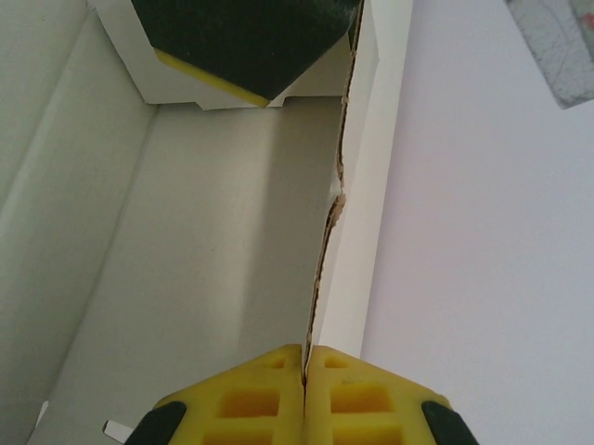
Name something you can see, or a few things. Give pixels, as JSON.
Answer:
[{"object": "paper box", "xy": [213, 232]}]

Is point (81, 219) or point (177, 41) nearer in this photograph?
point (177, 41)

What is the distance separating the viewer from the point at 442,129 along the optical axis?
19.19 inches

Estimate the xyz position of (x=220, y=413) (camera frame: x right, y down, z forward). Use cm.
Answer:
(-1.4, 3.4, 6.4)

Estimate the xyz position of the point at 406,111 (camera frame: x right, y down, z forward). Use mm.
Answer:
(154, -156, 512)

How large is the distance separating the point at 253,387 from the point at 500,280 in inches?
17.66

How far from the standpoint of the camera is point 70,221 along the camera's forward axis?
0.144 m

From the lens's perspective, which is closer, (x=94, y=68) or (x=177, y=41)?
(x=177, y=41)

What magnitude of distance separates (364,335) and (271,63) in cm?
47.8

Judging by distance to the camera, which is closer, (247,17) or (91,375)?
(247,17)

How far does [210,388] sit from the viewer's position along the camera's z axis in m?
0.068

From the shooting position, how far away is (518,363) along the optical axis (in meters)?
0.421

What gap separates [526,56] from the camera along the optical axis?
17.37 inches

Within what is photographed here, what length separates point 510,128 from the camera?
0.445 m

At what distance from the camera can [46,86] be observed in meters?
0.129

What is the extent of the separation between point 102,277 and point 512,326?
445 mm

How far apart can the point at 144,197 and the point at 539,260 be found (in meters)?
0.435

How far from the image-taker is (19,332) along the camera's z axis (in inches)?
5.23
